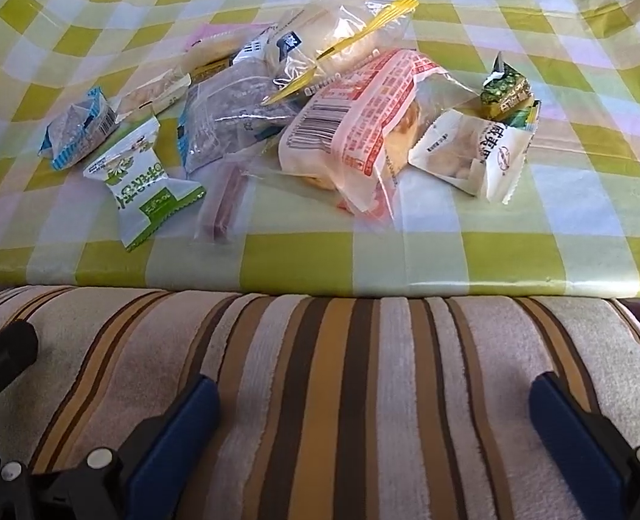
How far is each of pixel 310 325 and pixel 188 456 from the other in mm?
67

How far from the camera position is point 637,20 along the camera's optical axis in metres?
0.25

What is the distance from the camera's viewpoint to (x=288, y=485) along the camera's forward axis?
8.7 centimetres

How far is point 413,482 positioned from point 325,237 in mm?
132

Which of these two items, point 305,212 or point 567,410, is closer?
point 567,410

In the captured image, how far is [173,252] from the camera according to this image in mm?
198

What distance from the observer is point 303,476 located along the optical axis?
0.09 metres

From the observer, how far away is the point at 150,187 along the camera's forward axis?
0.20 m

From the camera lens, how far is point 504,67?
0.682 ft

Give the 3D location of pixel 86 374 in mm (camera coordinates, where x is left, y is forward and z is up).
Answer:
(91, 118, -41)

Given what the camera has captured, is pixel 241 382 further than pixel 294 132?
No

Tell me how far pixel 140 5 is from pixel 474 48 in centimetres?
45.4

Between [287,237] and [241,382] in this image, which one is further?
[287,237]

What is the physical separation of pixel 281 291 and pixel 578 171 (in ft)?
0.69

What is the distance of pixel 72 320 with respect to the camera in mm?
142

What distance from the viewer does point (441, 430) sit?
3.77 inches

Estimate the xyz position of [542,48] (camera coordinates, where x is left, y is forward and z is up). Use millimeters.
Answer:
(-222, 295, 228)

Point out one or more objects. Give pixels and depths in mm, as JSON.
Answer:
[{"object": "red-printed bread bag", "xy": [365, 123], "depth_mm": 163}, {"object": "white packet", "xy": [474, 153], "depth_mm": 184}, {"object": "small green packet", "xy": [506, 89], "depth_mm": 204}, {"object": "striped cushion", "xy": [377, 421], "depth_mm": 101}]
